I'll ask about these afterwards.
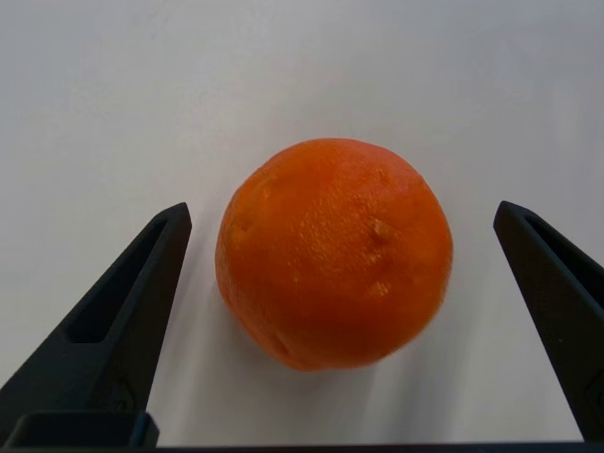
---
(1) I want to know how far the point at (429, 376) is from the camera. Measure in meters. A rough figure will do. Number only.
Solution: 0.17
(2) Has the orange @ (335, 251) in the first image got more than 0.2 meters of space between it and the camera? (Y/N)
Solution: N.
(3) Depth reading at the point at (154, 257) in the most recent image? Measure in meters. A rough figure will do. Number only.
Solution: 0.10
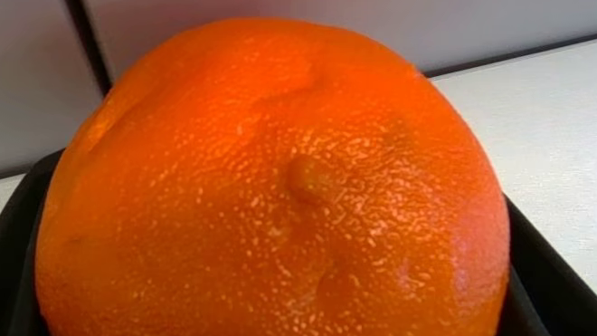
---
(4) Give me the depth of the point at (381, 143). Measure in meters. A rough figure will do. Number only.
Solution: 0.07
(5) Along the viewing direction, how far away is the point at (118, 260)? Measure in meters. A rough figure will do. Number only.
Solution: 0.07
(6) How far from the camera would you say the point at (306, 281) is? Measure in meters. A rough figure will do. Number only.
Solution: 0.06
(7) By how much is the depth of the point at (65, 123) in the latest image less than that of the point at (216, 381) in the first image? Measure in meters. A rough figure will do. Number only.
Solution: 0.02
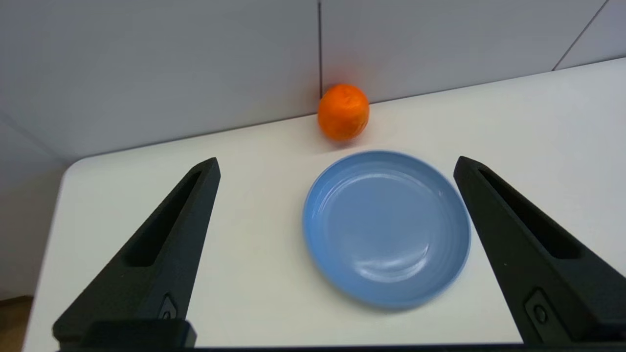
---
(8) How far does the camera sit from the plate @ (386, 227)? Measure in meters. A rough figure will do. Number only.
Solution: 0.40
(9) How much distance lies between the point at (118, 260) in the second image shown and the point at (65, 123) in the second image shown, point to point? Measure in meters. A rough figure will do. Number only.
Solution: 0.08
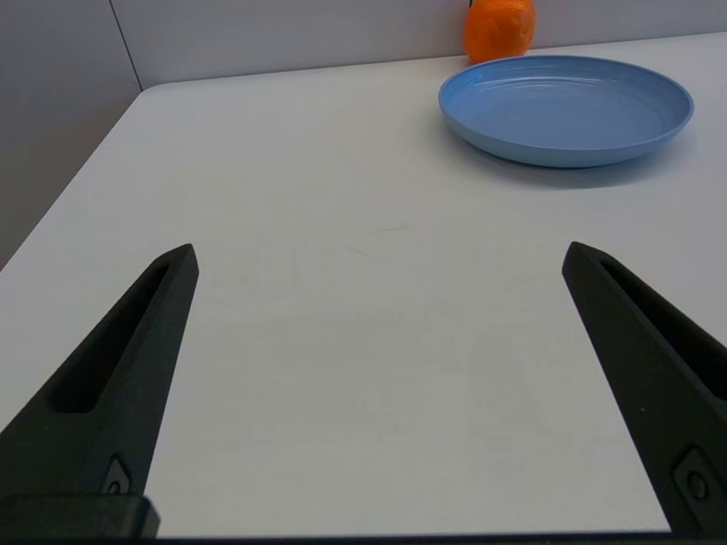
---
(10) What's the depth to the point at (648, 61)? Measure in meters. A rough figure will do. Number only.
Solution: 0.53
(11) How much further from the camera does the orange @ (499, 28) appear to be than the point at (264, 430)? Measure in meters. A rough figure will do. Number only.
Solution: 0.28
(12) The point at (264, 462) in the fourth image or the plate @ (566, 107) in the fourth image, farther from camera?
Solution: plate @ (566, 107) in the fourth image
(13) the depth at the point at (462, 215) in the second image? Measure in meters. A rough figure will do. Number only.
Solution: 0.07
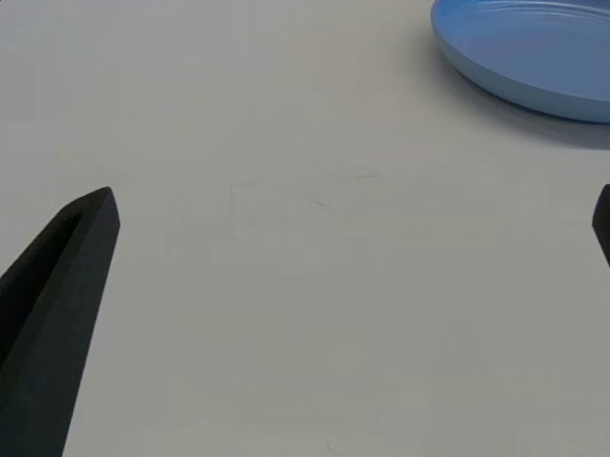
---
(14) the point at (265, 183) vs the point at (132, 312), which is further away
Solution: point at (265, 183)
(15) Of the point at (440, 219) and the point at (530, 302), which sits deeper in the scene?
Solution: point at (440, 219)
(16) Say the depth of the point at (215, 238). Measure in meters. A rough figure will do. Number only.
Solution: 0.30
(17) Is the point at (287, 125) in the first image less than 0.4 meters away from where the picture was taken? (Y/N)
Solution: Y.
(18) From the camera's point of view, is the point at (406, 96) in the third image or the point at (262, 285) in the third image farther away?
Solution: point at (406, 96) in the third image
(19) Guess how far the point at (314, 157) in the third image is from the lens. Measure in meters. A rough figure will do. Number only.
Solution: 0.46
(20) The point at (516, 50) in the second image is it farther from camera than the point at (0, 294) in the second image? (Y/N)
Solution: Y.
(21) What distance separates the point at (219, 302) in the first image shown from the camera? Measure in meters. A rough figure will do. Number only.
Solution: 0.16
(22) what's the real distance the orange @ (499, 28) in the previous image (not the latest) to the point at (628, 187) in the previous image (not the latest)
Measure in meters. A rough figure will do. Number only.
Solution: 0.25
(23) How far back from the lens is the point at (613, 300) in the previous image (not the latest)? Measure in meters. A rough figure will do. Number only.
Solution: 0.10
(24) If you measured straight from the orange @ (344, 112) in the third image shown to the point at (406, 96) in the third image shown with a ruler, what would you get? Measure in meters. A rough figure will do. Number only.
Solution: 0.15
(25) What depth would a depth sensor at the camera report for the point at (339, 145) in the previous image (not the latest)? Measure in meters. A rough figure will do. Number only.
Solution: 0.43
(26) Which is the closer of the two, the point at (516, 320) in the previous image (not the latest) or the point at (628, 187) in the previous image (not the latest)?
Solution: point at (516, 320) in the previous image (not the latest)
